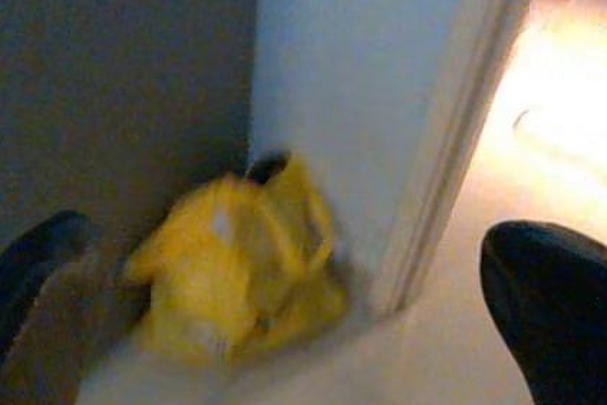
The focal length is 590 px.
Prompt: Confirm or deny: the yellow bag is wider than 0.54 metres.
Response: no

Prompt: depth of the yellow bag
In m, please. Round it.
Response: 0.75

